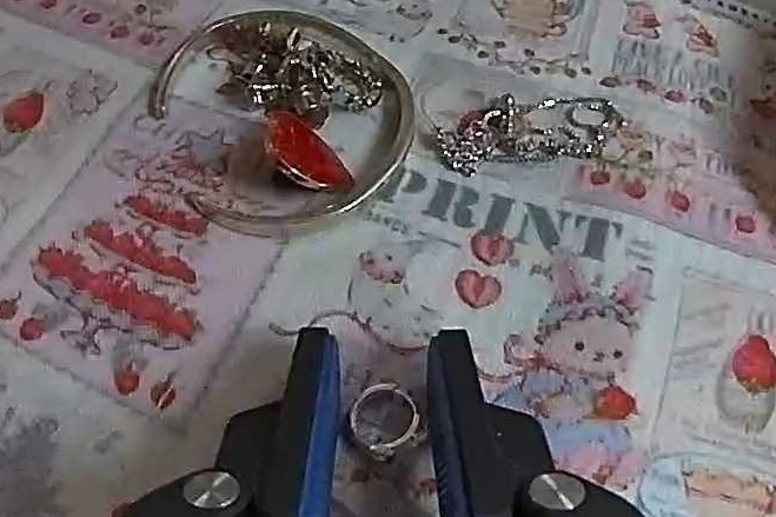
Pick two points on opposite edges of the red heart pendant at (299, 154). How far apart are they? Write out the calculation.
True size ≈ 2.2 cm
Opposite edges: (265, 117), (333, 191)
Apparent size = √((333 − 265)² + (191 − 117)²) = 100 px
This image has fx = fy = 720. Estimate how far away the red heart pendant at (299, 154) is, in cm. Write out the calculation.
Depth = focal length × true size / apparent size = 720 × 2.2 / 100 = 15.8 cm
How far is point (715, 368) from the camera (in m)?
0.127
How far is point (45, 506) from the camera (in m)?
0.109
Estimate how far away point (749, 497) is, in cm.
11.1
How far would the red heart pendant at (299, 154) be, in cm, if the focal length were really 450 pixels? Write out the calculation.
Depth = focal length × true size / apparent size = 450 × 2.2 / 100 = 9.9 cm
